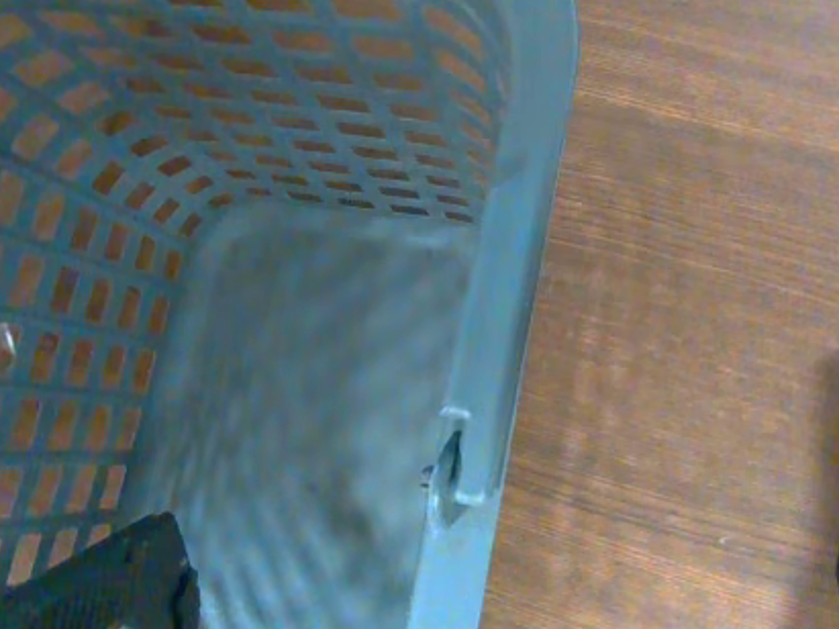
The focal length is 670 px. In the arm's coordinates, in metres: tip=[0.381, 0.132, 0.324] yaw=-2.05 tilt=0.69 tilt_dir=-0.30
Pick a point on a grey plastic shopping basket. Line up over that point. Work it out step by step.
Grey plastic shopping basket: pixel (215, 137)
Spot straight below the gripper: (593, 482)
Offset right in the picture ≈ -0.196 m
Offset up in the picture ≈ 0.179 m
Picture right, in the arm's axes = (cos(yaw), sin(yaw)) = (cos(-2.05), sin(-2.05)) = (-0.461, -0.887)
Picture up, in the arm's axes = (-sin(yaw), cos(yaw)) = (0.887, -0.461)
Move = offset right × picture right + offset up × picture up = -0.196 × (-0.461, -0.887) + 0.179 × (0.887, -0.461) = (0.249, 0.091) m
Goal = tip + move = (0.381, 0.132) + (0.249, 0.091) = (0.630, 0.223) m
Distance to move = √(0.249² + 0.091²) = 0.265 m
Lined up already (within 0.02 m)? 0.265 ≥ 0.02, so no
